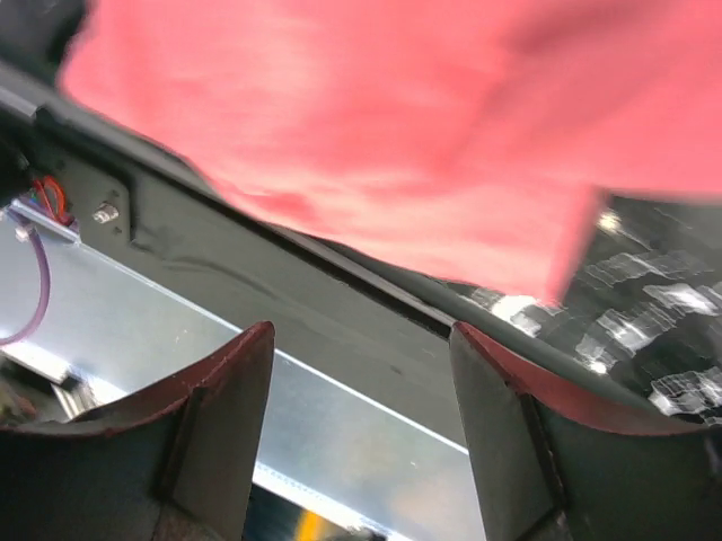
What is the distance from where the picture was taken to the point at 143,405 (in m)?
0.081

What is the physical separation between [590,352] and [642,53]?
0.591 ft

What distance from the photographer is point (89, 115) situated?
0.273m

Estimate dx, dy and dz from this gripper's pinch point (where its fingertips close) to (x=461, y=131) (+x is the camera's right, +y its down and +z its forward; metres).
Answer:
(0.038, -0.074, 0.017)

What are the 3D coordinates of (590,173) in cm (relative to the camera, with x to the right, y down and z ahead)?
(9.2, -4.2, 18.0)

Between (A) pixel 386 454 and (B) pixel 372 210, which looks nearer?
(B) pixel 372 210

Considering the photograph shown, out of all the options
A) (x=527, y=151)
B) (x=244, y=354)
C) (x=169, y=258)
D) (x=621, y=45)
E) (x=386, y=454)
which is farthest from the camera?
(x=386, y=454)

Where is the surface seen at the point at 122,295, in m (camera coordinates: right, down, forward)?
(-0.231, 0.019, 0.416)

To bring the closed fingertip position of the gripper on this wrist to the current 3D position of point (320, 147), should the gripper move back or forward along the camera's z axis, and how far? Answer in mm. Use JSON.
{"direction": "forward", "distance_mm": 46}

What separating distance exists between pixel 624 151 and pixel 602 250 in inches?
2.49

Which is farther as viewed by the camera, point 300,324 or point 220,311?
point 220,311

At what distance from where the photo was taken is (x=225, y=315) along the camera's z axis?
37.6 cm

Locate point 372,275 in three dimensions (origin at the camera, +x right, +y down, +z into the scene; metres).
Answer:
(0.005, 0.000, 0.288)

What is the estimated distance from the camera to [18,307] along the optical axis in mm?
533

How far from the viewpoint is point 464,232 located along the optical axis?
0.772 ft

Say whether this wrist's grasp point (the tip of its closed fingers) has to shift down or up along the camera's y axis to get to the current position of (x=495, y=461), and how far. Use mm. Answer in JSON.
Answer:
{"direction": "down", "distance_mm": 24}

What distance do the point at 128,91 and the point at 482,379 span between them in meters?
0.207

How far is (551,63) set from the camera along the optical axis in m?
0.142

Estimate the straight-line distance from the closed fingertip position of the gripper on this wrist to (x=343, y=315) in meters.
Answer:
0.174

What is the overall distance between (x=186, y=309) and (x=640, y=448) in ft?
1.282

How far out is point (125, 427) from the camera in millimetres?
65

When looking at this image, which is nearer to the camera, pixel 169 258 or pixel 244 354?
pixel 244 354

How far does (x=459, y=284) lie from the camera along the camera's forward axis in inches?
10.46

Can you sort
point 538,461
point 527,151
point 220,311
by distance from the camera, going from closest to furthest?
point 538,461 < point 527,151 < point 220,311

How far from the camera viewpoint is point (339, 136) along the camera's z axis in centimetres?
18.8

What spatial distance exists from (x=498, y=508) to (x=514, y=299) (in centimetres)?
17.4

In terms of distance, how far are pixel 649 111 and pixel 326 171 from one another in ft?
0.420
